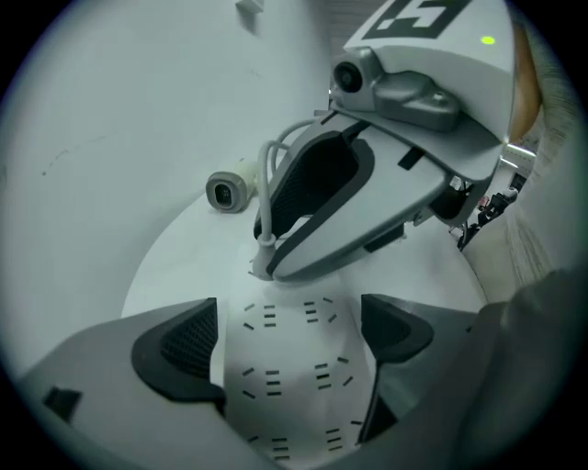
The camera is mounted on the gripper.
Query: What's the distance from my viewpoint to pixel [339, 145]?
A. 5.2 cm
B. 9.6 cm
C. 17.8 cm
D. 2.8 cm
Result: B
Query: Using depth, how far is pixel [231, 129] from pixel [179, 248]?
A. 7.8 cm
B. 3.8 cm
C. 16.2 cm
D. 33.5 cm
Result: D
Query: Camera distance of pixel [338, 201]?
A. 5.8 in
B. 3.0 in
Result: B
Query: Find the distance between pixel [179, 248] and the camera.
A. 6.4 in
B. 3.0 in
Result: A
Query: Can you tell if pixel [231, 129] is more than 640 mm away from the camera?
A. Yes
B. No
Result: B
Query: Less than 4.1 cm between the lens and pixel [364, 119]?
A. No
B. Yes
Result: A
